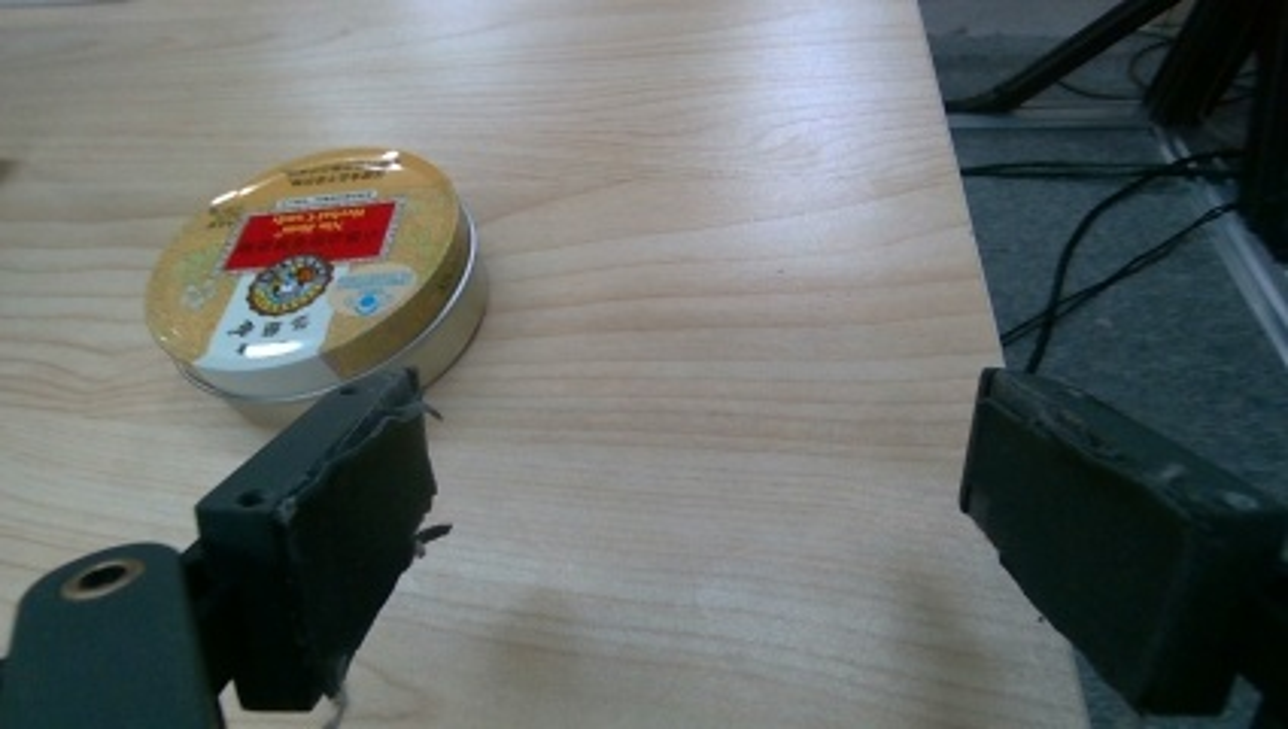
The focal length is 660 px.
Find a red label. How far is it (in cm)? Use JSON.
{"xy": [338, 235], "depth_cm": 14.6}
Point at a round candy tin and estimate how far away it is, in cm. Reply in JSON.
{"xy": [320, 284], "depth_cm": 13.7}
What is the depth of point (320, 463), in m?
0.068
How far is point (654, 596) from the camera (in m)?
0.114
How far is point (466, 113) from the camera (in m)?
0.214
